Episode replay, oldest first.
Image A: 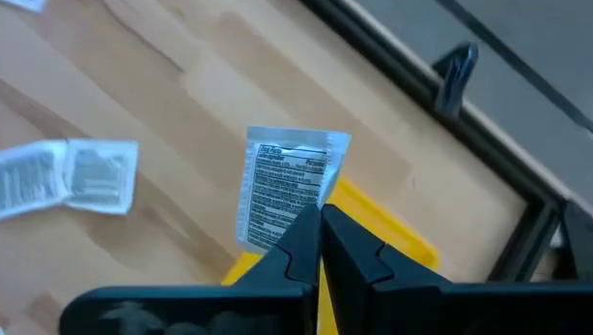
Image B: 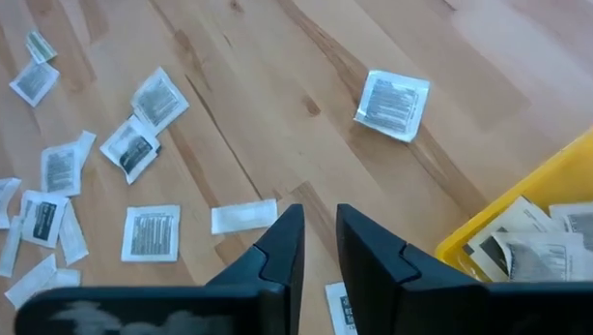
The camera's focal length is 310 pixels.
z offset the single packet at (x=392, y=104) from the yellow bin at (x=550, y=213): 5.2 cm
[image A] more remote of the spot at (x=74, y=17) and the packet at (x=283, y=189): The spot at (x=74, y=17)
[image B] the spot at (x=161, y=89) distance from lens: 32.2 cm
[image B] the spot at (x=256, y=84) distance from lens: 29.9 cm
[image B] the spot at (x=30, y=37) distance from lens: 38.9 cm
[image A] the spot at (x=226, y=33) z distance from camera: 28.3 cm
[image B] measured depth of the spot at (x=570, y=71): 23.7 cm
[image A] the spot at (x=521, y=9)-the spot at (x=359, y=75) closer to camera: The spot at (x=359, y=75)
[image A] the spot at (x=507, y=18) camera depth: 115.4 cm
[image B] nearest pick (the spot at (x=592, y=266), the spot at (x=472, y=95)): The spot at (x=592, y=266)
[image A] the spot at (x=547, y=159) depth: 105.3 cm
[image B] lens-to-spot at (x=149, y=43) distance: 34.2 cm
